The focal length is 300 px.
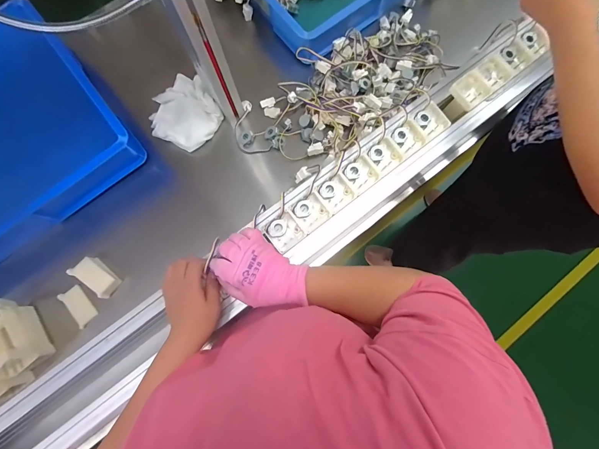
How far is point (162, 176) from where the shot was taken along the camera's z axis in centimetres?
69.1

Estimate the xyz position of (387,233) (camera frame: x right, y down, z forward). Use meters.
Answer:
(0.398, 0.038, 1.368)

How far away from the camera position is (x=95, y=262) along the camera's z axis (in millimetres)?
589

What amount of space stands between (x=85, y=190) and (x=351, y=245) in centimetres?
99.2

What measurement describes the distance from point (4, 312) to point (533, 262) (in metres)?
1.807

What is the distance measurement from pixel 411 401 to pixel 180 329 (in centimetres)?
31.4

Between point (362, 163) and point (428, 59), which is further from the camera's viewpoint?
point (428, 59)

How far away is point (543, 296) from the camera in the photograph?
1311 mm

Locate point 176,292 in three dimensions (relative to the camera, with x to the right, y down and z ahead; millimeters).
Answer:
(-167, 93, 424)

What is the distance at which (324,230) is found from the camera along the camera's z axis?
608 millimetres

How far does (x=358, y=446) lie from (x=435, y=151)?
1.515 ft

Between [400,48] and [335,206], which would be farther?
[400,48]

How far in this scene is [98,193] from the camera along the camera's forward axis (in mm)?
634

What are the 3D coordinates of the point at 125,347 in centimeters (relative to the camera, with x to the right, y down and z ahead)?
(-25.8, 18.4, 46.5)

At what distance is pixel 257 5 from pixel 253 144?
325 mm

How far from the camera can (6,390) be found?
1.723 ft

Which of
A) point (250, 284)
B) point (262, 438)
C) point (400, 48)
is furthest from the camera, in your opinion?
point (400, 48)

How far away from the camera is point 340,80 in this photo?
2.104ft

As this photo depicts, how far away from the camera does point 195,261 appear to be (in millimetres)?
433

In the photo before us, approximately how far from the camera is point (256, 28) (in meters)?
0.738

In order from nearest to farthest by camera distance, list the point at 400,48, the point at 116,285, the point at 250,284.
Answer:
the point at 250,284 → the point at 116,285 → the point at 400,48

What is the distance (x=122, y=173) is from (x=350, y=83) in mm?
512

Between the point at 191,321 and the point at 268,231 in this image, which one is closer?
the point at 191,321
